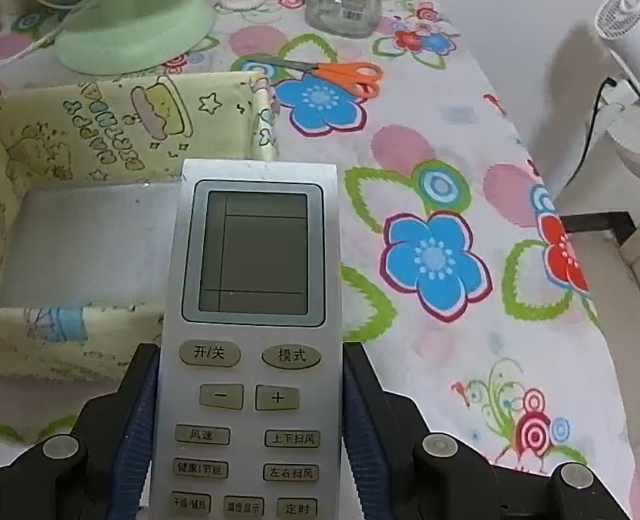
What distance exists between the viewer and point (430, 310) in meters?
0.303

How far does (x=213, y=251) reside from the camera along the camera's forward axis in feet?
0.391

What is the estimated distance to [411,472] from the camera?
7.6 cm

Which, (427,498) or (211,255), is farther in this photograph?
(211,255)

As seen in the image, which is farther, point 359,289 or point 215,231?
point 359,289

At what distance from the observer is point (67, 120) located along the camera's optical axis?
255mm

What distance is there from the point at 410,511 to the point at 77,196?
31.6 centimetres

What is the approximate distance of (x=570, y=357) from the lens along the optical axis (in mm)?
294

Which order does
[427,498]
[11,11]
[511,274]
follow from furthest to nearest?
[11,11] → [511,274] → [427,498]

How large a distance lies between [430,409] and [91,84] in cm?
28.0

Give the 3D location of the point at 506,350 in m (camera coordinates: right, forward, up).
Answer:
(0.125, 0.293, -0.060)

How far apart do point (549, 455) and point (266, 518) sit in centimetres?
23.9

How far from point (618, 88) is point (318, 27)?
0.447 m

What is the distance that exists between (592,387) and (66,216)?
39.1 cm

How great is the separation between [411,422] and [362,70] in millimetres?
396

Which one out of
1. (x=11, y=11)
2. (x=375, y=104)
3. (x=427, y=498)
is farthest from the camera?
(x=11, y=11)

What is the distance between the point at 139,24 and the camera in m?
0.405

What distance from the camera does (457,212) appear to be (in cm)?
34.5

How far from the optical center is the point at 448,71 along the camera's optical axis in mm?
435

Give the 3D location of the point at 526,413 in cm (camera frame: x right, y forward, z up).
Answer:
(13.5, 27.3, -9.8)

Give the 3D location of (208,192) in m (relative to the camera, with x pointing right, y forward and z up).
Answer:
(-0.031, 0.126, 0.019)

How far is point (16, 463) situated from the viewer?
0.064 meters

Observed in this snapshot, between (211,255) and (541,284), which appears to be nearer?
(211,255)
